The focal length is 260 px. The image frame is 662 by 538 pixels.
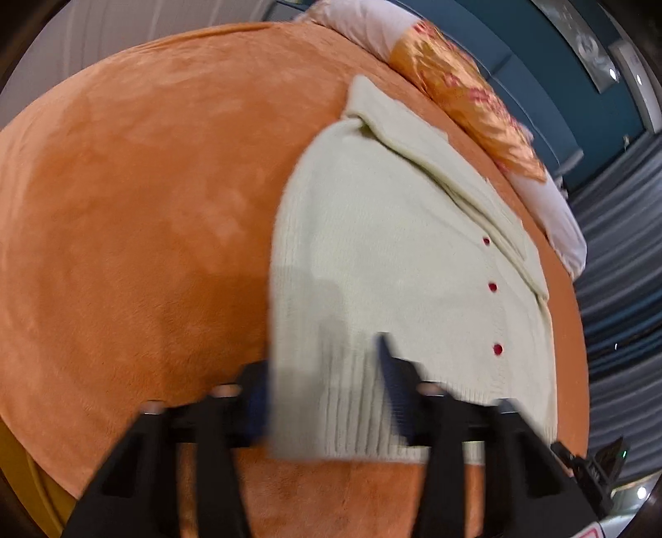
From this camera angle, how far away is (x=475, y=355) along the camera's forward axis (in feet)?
0.640

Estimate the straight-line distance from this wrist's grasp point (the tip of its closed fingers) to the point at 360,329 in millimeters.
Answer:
23

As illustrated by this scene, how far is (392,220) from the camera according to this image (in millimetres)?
204

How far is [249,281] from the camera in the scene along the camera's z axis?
13.0 cm

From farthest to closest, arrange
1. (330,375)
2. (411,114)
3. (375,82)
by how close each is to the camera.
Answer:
(375,82) > (411,114) > (330,375)

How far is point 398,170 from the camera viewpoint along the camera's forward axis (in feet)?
0.819

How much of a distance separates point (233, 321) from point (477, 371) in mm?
199

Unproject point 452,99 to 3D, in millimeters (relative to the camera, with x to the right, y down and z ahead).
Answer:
(414, -616, 642)

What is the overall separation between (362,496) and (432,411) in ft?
0.297

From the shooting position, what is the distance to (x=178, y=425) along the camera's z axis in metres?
0.061

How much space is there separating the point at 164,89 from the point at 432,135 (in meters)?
0.371

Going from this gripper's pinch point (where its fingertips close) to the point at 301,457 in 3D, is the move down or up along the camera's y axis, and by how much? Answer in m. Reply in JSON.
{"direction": "down", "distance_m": 0.052}

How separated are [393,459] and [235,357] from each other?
4.32 inches

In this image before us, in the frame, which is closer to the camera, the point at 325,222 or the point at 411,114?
the point at 325,222

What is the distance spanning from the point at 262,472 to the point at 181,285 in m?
0.098

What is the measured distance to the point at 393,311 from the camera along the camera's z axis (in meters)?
0.164

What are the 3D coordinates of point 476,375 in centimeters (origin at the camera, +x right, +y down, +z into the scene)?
(12.7, 8.3, 18.7)

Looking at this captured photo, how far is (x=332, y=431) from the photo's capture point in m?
0.112

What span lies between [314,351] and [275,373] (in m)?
0.024

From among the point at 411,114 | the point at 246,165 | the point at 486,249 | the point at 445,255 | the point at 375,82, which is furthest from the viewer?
the point at 375,82

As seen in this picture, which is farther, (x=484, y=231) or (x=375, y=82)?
(x=375, y=82)

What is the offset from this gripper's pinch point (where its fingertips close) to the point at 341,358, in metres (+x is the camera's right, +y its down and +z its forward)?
(0.006, 0.006, 0.001)

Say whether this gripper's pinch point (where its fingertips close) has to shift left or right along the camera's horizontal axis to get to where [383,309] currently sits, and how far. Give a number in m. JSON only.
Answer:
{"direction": "right", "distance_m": 0.033}

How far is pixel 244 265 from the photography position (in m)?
0.132

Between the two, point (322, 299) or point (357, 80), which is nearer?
point (322, 299)

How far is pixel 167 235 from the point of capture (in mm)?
114

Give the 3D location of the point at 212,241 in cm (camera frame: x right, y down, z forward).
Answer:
(-6.4, -2.1, 12.7)
